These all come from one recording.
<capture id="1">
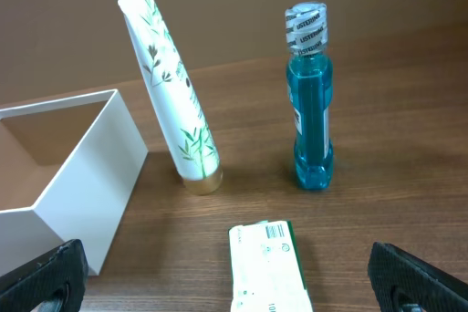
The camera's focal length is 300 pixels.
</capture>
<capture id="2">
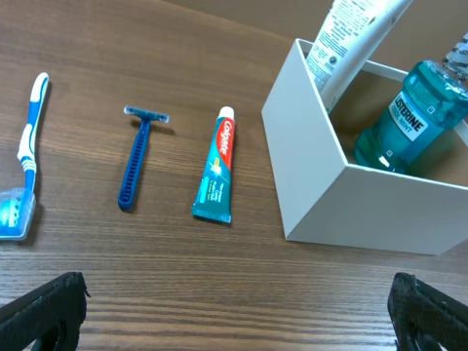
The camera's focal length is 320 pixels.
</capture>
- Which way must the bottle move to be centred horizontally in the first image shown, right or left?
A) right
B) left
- B
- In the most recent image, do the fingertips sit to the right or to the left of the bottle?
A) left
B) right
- A
